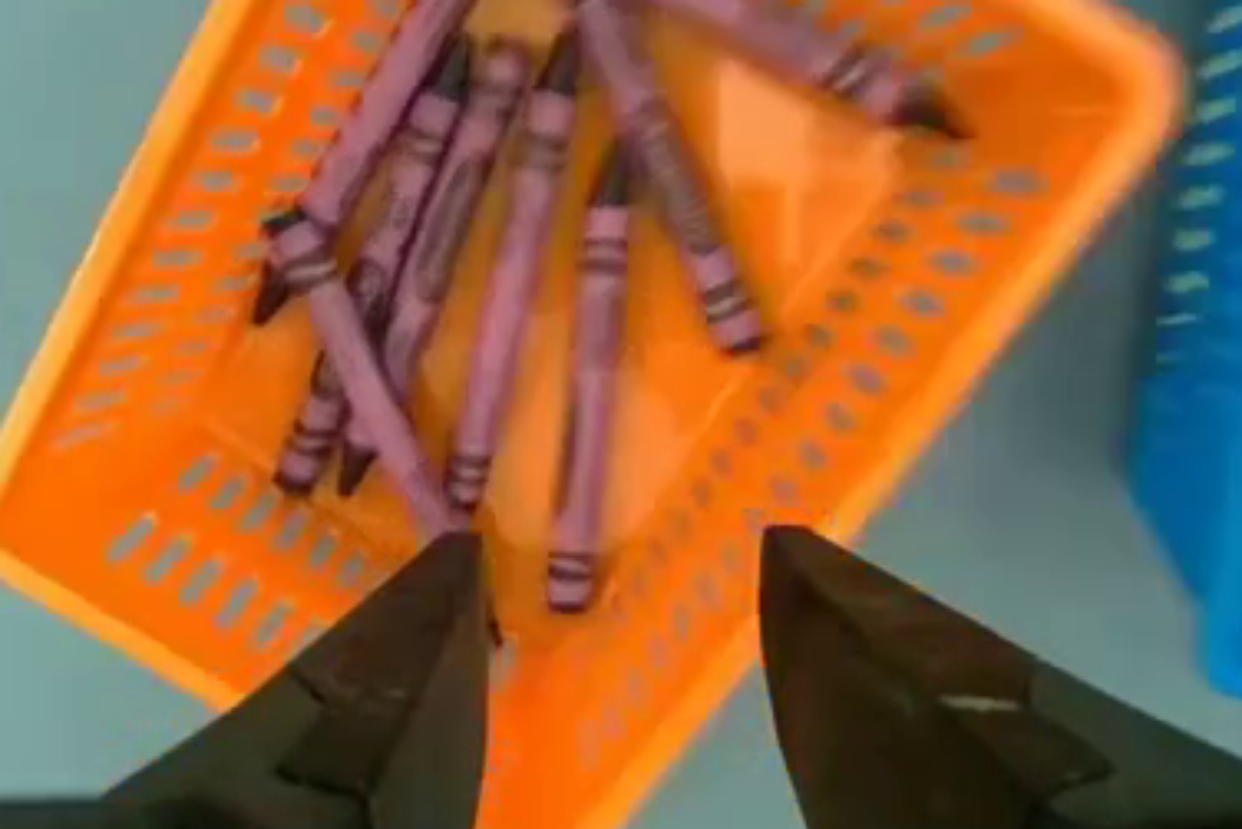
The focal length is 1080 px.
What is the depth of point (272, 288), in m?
0.200
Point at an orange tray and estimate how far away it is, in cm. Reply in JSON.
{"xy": [906, 236], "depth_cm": 17.5}
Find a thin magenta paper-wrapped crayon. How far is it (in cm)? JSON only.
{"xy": [612, 51], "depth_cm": 18.4}
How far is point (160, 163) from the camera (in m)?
0.147
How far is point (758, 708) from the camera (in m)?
0.219
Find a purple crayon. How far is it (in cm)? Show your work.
Position in the image: (546, 117)
Edge pixels: (462, 509), (568, 32)
Apparent span = sqrt((568 - 462)^2 + (509 - 32)^2) = 489 px
Actual span ≈ 8.9 cm
Depth = focal length * actual span / apparent span = 1080 * 8.9 / 489 = 19.7 cm
